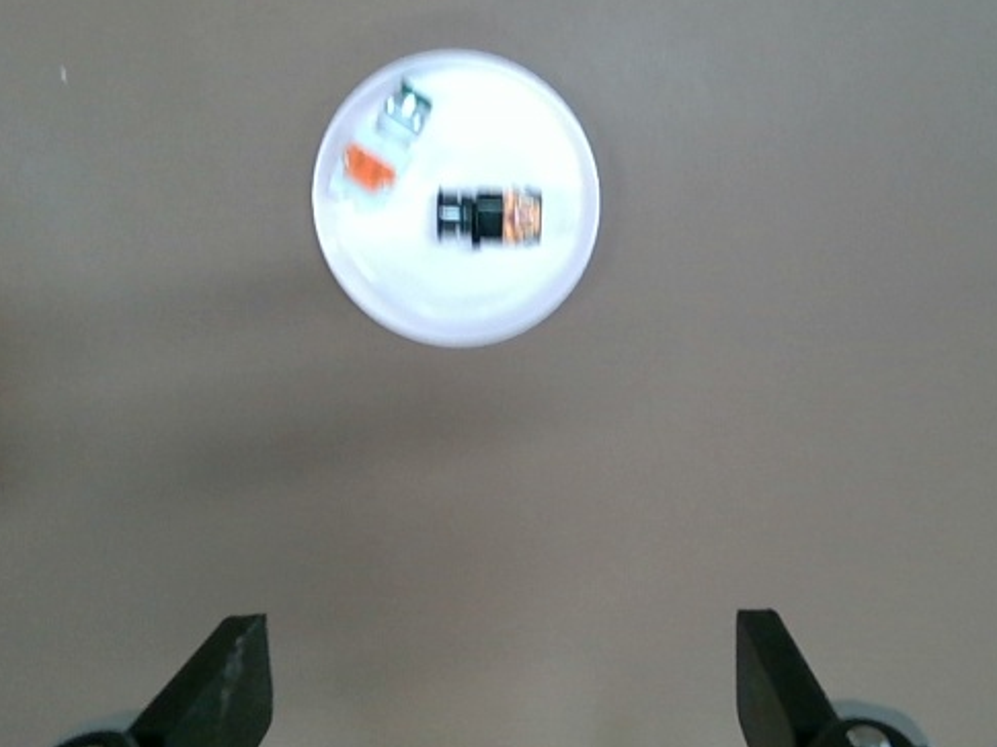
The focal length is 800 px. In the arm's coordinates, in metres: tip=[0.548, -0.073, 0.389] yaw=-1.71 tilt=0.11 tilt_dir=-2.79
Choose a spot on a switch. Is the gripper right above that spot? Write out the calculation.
Switch: pixel (491, 220)
Where the gripper would land: (502, 306)
Offset right in the image ≈ -0.006 m
Offset up in the image ≈ 0.058 m
Image right, in the arm's axes = (cos(yaw), sin(yaw)) = (cos(-1.71), sin(-1.71)) = (-0.139, -0.990)
Image up, in the arm's axes = (-sin(yaw), cos(yaw)) = (0.990, -0.139)
Move = offset right × image right + offset up × image up = -0.006 × (-0.139, -0.990) + 0.058 × (0.990, -0.139) = (0.058, -0.002) m
Target = tip + move = (0.548, -0.073) + (0.058, -0.002) = (0.606, -0.075) m
Distance to move = √(0.058² + (-0.002)²) = 0.058 m
Lined up (within 0.02 m)? 0.058 ≥ 0.02, so no
